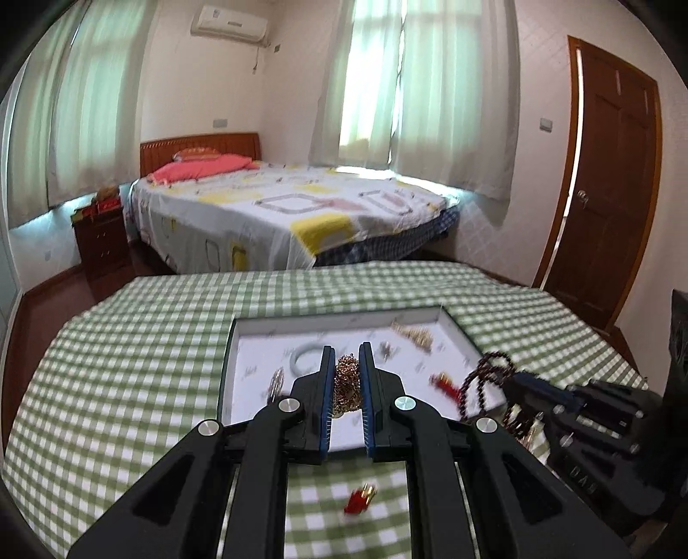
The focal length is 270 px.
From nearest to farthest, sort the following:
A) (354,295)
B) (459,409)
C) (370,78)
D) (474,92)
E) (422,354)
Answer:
(459,409)
(422,354)
(354,295)
(474,92)
(370,78)

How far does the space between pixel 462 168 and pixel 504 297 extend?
131.6cm

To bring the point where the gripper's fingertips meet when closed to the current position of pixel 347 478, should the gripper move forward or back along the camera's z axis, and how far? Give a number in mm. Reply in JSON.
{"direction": "forward", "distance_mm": 72}

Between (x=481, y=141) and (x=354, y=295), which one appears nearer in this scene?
(x=354, y=295)

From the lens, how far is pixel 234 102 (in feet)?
6.888

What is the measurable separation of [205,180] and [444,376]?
1.812 m

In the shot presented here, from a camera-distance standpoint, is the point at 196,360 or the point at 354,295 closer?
the point at 196,360

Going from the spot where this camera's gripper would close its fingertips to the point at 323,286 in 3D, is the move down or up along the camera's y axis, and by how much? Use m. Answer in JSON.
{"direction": "up", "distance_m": 0.039}

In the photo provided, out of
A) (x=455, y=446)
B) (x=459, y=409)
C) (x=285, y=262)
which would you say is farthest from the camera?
(x=285, y=262)

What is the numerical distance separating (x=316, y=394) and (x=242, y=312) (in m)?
0.371

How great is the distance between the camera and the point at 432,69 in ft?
4.203

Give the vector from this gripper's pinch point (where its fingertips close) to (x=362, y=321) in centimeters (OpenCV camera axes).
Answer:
(2.3, 1.6, 26.8)

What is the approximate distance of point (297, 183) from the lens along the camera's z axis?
126.4 cm

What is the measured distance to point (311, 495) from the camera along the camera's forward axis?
0.184 metres

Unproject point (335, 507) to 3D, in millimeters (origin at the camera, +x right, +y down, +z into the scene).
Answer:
(-11, 196, 175)

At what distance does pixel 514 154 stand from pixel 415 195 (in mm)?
780

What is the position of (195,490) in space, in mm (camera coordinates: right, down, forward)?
(-35, 47, 39)

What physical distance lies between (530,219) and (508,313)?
137.0 centimetres

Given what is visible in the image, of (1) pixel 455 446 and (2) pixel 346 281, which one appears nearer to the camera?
(1) pixel 455 446

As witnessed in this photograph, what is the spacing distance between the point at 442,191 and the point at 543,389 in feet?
5.918

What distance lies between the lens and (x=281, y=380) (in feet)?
0.992

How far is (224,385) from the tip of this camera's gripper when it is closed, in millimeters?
195

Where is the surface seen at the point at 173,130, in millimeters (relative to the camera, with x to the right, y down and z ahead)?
(-1611, -1450, 1710)

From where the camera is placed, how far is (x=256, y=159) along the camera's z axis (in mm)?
2567

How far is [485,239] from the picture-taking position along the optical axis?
1648 millimetres

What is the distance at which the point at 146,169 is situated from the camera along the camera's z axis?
159.9 centimetres

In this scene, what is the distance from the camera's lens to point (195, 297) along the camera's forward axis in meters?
0.434
